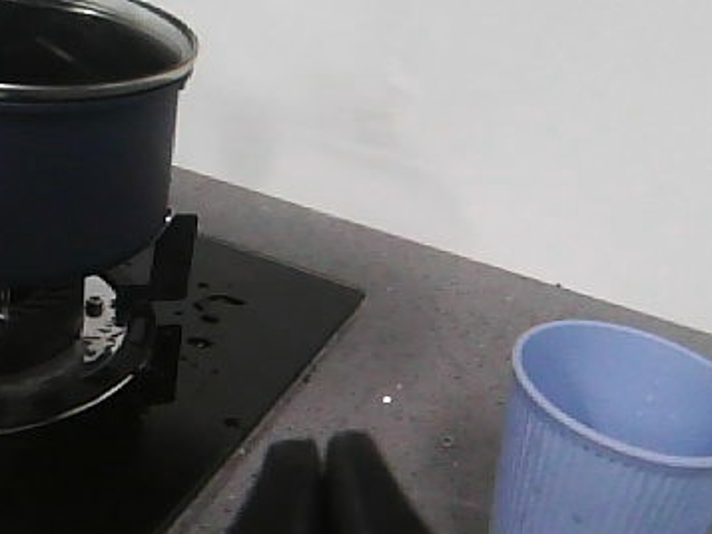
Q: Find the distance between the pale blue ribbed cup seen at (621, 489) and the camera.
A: Its depth is about 11.7 in.
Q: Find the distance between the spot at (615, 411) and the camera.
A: Its depth is about 14.5 in.
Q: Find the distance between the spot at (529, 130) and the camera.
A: Its depth is about 24.4 in.
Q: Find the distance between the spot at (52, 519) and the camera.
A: Its depth is about 14.6 in.
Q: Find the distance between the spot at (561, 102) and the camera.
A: Its depth is about 23.9 in.
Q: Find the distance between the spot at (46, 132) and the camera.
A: Its depth is about 13.7 in.
